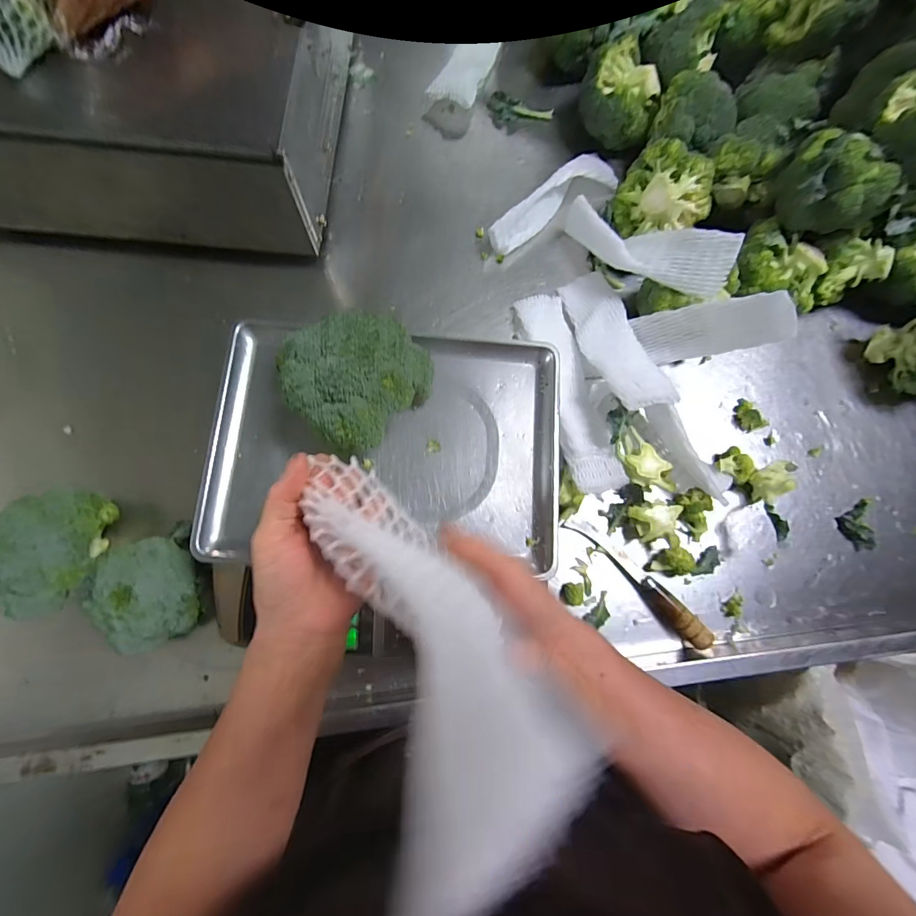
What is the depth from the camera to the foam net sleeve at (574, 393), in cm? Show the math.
Opposite edges: (531, 296), (604, 492)
Actual size parallel to the image plane ≈ 26.6 cm
Size in pixels = √((604 − 531)² + (492 − 296)²) = 209 px
Focal length ≈ 420 px
Depth = focal length × actual size / size in pixels = 420 × 26.6 / 209 = 53.5 cm
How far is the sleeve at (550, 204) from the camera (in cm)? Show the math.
Opposite edges: (488, 238), (610, 166)
Actual size parallel to the image plane ≈ 19.9 cm
Size in pixels = √((610 − 488)² + (238 − 166)²) = 142 px
Depth = focal length × actual size / size in pixels = 420 × 19.9 / 142 = 58.9 cm
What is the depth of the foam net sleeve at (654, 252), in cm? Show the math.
Opposite edges: (563, 228), (732, 269)
Actual size parallel to the image plane ≈ 21.4 cm
Size in pixels = √((732 − 563)² + (269 − 228)²) = 174 px
Depth = focal length × actual size / size in pixels = 420 × 21.4 / 174 = 51.7 cm
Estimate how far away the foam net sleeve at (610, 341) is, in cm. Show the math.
Opposite edges: (573, 281), (650, 406)
Actual size parallel to the image plane ≈ 18.3 cm
Size in pixels = √((650 − 573)² + (406 − 281)²) = 147 px
Depth = focal length × actual size / size in pixels = 420 × 18.3 / 147 = 52.3 cm
